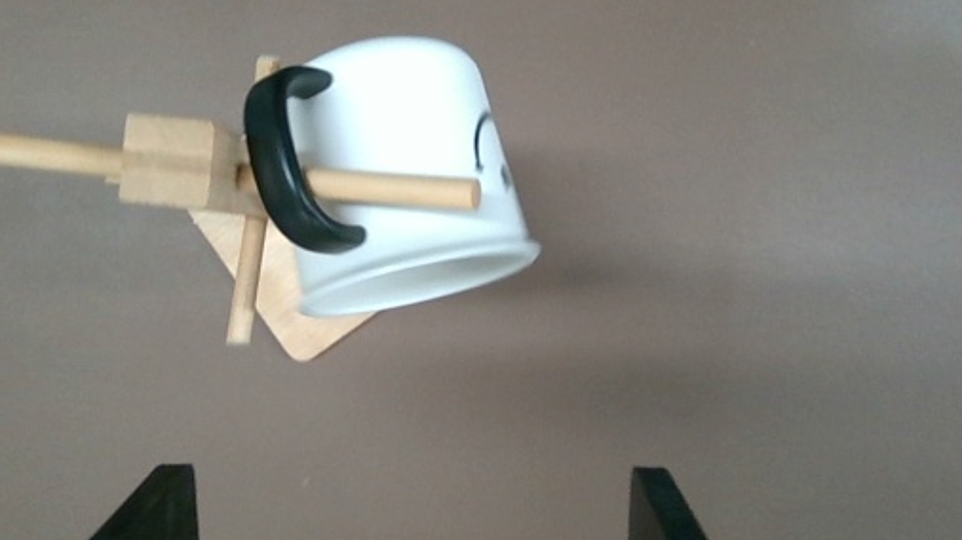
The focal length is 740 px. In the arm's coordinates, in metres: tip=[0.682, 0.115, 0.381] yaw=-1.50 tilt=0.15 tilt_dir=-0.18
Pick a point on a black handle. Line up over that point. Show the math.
Black handle: pixel (288, 196)
Spot straight below the gripper: (429, 341)
Offset right in the image ≈ -0.040 m
Offset up in the image ≈ 0.076 m
Image right, in the arm's axes = (cos(yaw), sin(yaw)) = (cos(-1.50), sin(-1.50)) = (0.071, -0.997)
Image up, in the arm's axes = (-sin(yaw), cos(yaw)) = (0.997, 0.071)
Move = offset right × image right + offset up × image up = -0.040 × (0.071, -0.997) + 0.076 × (0.997, 0.071) = (0.073, 0.045) m
New position = tip + move = (0.682, 0.115) + (0.073, 0.045) = (0.755, 0.160) m
Length of the move = √(0.073² + 0.045²) = 0.086 m
Already lined up (within 0.02 m)? 0.086 ≥ 0.02, so no
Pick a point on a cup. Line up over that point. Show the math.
Cup: pixel (402, 107)
Spot straight below the gripper: (429, 341)
Offset right in the image ≈ -0.005 m
Offset up in the image ≈ 0.108 m
Image right, in the arm's axes = (cos(yaw), sin(yaw)) = (cos(-1.50), sin(-1.50)) = (0.071, -0.997)
Image up, in the arm's axes = (-sin(yaw), cos(yaw)) = (0.997, 0.071)
Move = offset right × image right + offset up × image up = -0.005 × (0.071, -0.997) + 0.108 × (0.997, 0.071) = (0.107, 0.013) m
New position = tip + move = (0.682, 0.115) + (0.107, 0.013) = (0.789, 0.128) m
Length of the move = √(0.107² + 0.013²) = 0.108 m
Already lined up (within 0.02 m)? 0.108 ≥ 0.02, so no
